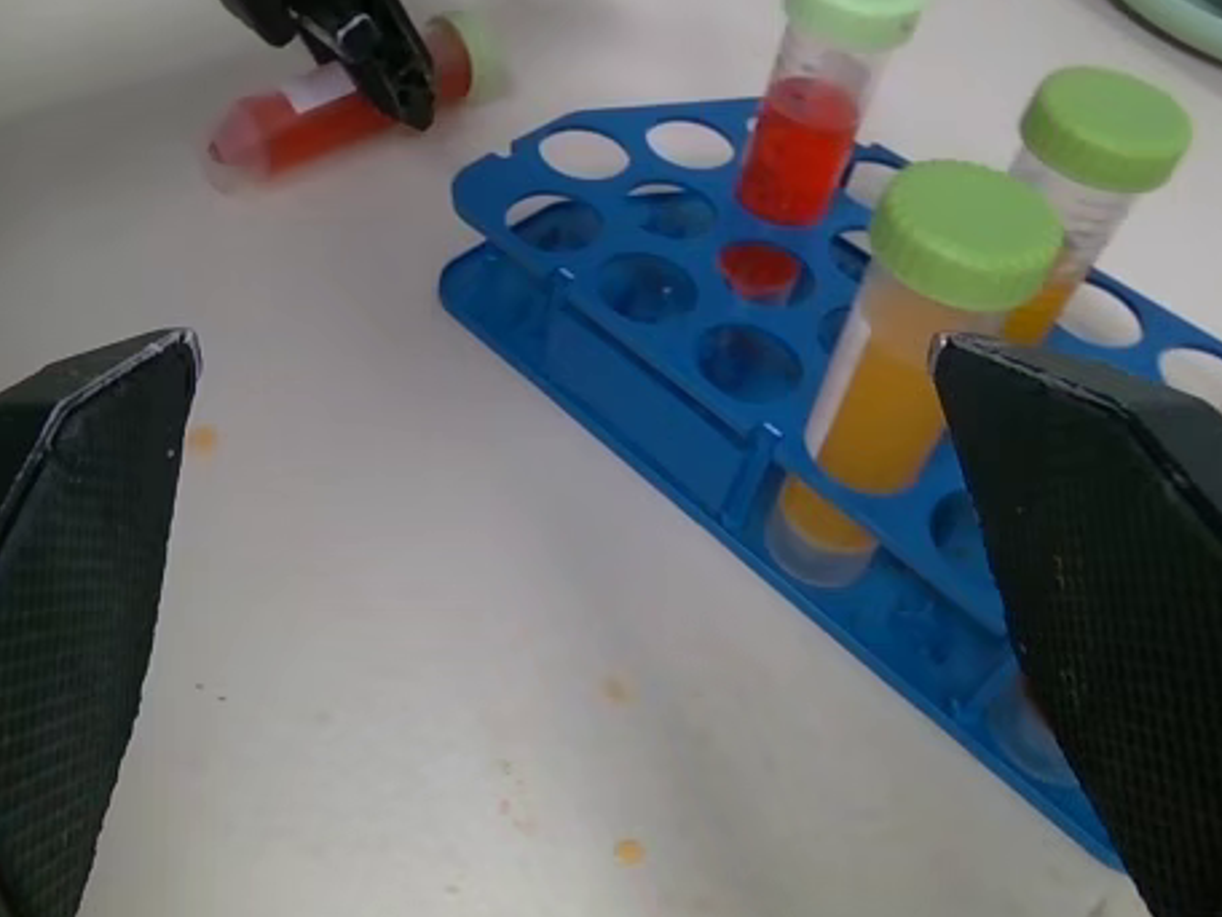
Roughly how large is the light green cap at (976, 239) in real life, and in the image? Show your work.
Actual size ≈ 3.5 cm
Opposite edges: (884, 194), (1047, 275)
Size in the image = √((1047 − 884)² + (275 − 194)²) = 182 px
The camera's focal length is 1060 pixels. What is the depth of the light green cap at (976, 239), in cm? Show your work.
Distance from the camera = focal length × actual size ÷ size in the image = 1060 × 3.5 ÷ 182 = 20.4 cm
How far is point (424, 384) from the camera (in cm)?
32.3
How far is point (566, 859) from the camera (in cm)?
23.2
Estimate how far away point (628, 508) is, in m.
0.300
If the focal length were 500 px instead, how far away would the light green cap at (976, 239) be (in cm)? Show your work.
Distance from the camera = focal length × actual size ÷ size in the image = 500 × 3.5 ÷ 182 = 9.6 cm
